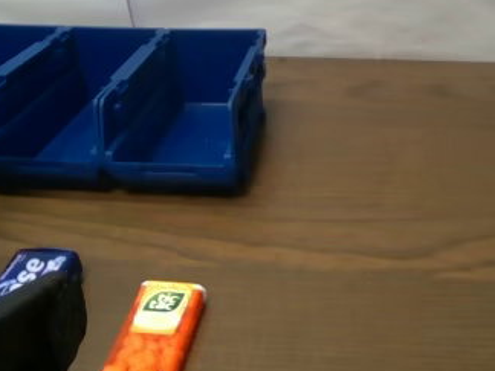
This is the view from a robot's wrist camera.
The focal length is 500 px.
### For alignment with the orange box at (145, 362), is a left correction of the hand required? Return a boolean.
True

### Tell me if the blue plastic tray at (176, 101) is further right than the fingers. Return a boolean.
False

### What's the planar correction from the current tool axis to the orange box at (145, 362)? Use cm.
8.9 cm to the left / 14.9 cm down.

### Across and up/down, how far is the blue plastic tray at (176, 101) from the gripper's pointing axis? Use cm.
14.5 cm to the left / 13.4 cm down.

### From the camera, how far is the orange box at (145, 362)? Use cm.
24.8 cm.

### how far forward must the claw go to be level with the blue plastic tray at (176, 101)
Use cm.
35.5 cm.

